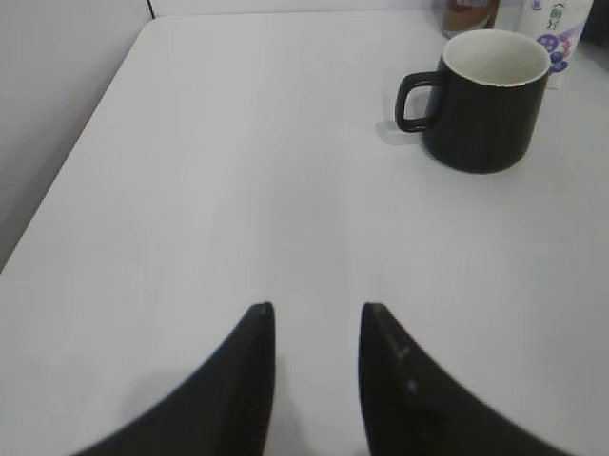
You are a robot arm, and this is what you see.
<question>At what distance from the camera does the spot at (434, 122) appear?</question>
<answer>39.2 cm</answer>
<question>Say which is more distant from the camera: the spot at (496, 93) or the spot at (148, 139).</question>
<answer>The spot at (148, 139)</answer>
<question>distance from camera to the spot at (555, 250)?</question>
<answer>33.9 cm</answer>
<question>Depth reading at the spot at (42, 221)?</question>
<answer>38.4 cm</answer>
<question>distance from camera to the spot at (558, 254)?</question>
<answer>33.6 cm</answer>
